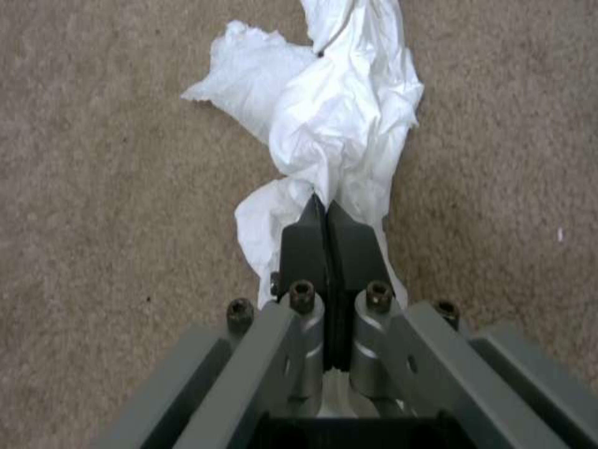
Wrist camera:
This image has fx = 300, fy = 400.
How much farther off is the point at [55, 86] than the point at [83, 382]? 3.8cm
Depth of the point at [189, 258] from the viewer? 12.2cm
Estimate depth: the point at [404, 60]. 13.9cm
